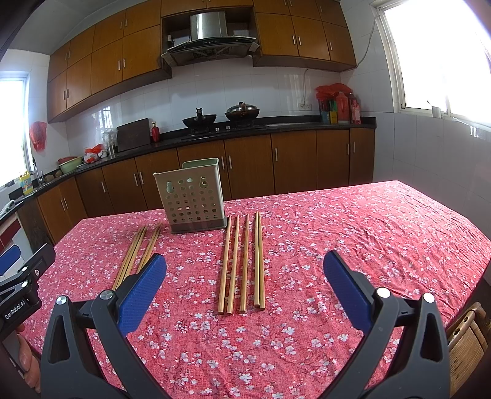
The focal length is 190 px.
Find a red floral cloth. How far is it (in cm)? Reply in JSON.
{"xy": [314, 330], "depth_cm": 17.1}
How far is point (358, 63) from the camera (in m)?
1.412
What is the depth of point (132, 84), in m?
1.410
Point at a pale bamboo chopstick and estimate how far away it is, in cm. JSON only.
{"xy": [229, 222], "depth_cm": 42.1}
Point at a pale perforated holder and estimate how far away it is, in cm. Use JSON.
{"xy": [190, 191], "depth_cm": 36.8}
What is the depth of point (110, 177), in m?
1.363
